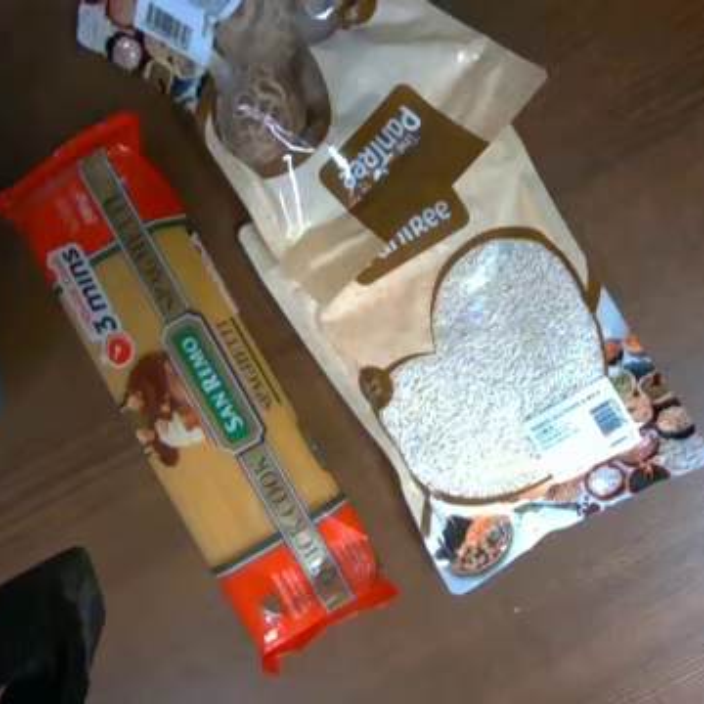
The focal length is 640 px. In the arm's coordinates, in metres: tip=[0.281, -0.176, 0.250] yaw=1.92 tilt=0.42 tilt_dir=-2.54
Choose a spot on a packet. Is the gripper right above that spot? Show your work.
Packet: at (92, 208)
Where the gripper would land: (467, 409)
Error right in the image ≈ -0.203 m
Error up in the image ≈ 0.106 m
Image right, in the arm's axes = (cos(yaw), sin(yaw)) = (cos(1.92), sin(1.92)) = (-0.342, 0.940)
Image up, in the arm's axes = (-sin(yaw), cos(yaw)) = (-0.940, -0.342)
Move = error right * image right + error up * image up = -0.203 * (-0.342, 0.940) + 0.106 * (-0.940, -0.342) = (-0.030, -0.227) m
Goal = tip + move = (0.281, -0.176) + (-0.030, -0.227) = (0.251, -0.403) m
Length of the move = sqrt((-0.030)^2 + (-0.227)^2) = 0.229 m
Lined up (within 0.02 m)? 0.229 >= 0.02, so no
